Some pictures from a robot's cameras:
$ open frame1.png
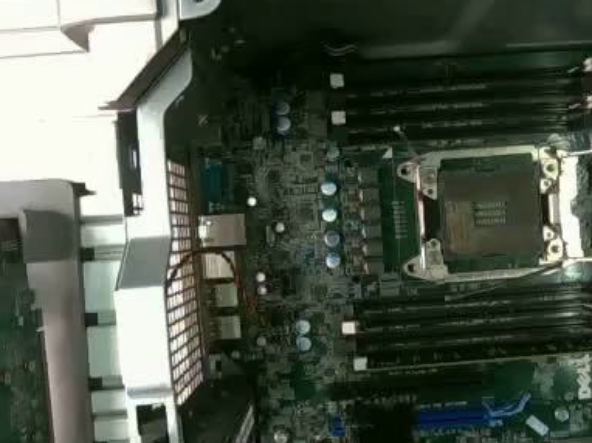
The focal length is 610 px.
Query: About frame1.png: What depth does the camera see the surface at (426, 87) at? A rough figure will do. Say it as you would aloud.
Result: Three hundred forty-eight millimetres
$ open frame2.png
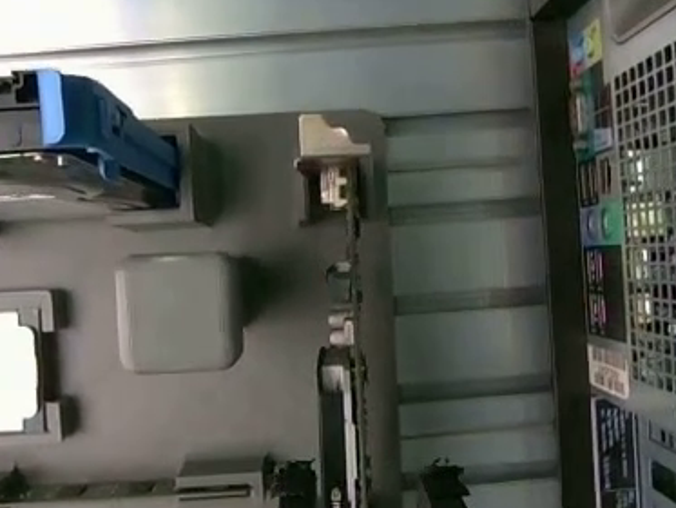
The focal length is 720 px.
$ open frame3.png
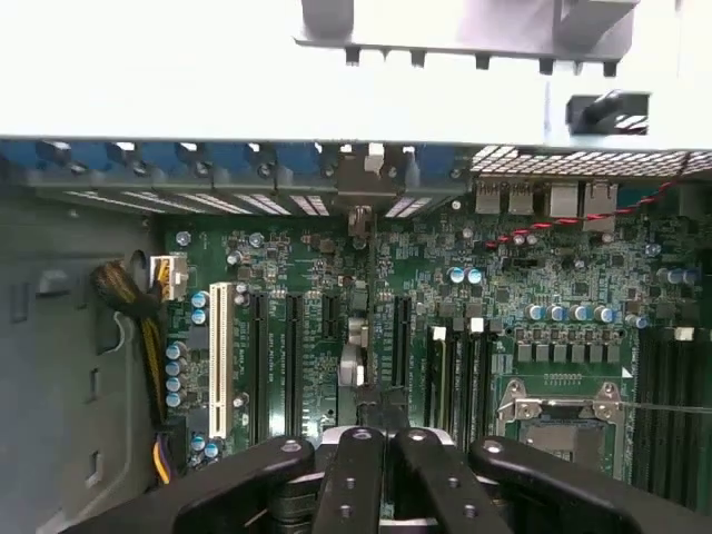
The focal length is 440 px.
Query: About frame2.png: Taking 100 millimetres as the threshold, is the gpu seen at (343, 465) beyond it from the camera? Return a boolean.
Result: True
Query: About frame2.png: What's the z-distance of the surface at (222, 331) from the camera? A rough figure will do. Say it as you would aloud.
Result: One hundred seventy millimetres
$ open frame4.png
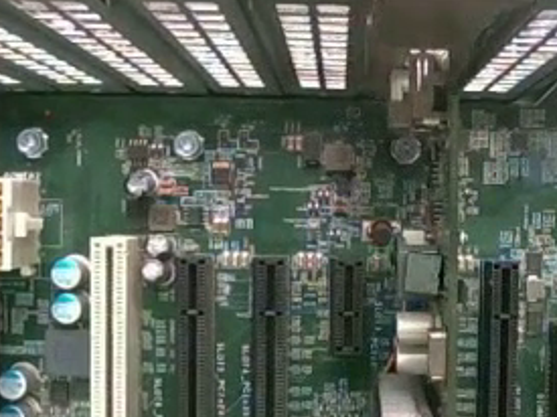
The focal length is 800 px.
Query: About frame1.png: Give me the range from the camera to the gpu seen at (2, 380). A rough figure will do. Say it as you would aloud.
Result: Three hundred seventeen millimetres
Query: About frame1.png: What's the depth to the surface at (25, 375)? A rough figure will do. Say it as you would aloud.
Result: Three hundred thirty-nine millimetres
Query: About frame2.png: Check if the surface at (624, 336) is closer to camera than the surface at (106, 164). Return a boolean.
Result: False
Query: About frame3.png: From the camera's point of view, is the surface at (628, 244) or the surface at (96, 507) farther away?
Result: The surface at (628, 244)
